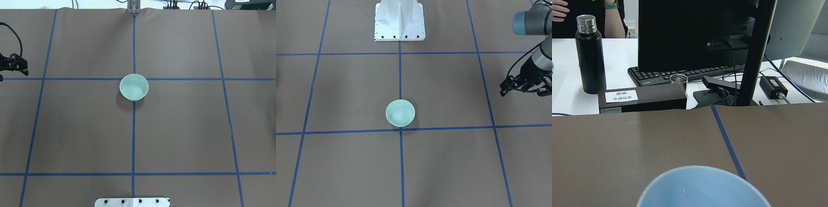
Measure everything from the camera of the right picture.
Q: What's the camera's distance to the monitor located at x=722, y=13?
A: around 59.8 centimetres
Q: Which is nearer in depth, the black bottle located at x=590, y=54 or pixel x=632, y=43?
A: the black bottle located at x=590, y=54
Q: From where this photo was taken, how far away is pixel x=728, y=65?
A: around 70.3 centimetres
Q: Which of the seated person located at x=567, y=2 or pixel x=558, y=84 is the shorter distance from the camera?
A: pixel x=558, y=84
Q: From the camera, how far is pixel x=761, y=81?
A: around 87.9 centimetres
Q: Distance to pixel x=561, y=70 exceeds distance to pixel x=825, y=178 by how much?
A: around 40.1 centimetres
